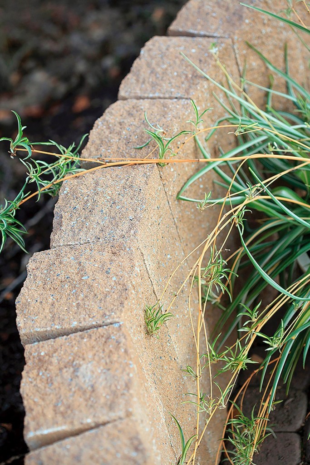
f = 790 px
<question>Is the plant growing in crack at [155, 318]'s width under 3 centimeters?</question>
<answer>no</answer>
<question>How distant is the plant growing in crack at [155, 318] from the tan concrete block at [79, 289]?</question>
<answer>12.3 centimeters</answer>
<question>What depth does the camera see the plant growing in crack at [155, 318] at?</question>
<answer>118.9 centimeters</answer>
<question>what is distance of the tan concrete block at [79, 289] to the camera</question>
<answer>117.4 centimeters</answer>
